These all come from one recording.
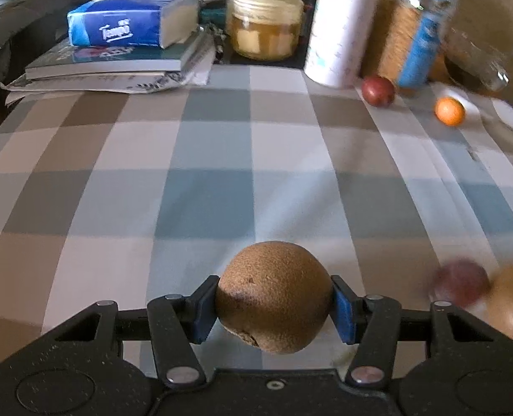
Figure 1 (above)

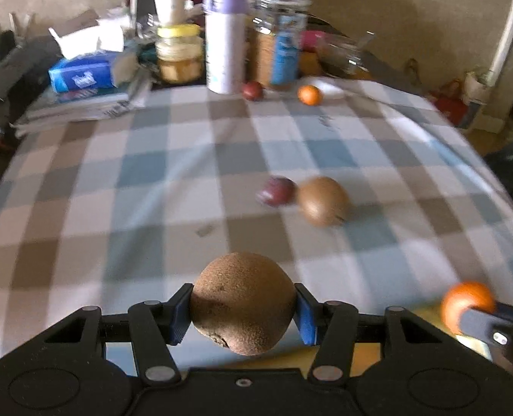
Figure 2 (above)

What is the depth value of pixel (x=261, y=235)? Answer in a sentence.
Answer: Pixel (x=261, y=235) lies at roughly 292 millimeters from the camera.
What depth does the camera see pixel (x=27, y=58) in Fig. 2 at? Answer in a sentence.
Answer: Seen from the camera, pixel (x=27, y=58) in Fig. 2 lies at a depth of 553 millimeters.
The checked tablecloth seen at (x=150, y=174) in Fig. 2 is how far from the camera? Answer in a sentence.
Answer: Seen from the camera, the checked tablecloth seen at (x=150, y=174) in Fig. 2 lies at a depth of 339 millimeters.
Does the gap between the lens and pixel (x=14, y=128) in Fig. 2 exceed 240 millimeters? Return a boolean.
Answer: true
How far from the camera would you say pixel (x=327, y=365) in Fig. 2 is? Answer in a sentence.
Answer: From where the picture was taken, pixel (x=327, y=365) in Fig. 2 is about 61 millimeters away.
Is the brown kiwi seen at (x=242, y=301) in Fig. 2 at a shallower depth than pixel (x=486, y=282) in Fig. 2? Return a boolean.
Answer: true
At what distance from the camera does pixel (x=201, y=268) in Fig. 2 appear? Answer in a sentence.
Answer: The picture puts pixel (x=201, y=268) in Fig. 2 at a depth of 263 millimeters.
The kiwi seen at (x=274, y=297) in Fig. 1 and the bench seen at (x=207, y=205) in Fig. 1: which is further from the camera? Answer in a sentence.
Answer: Of the kiwi seen at (x=274, y=297) in Fig. 1 and the bench seen at (x=207, y=205) in Fig. 1, the more remote from the camera is the bench.
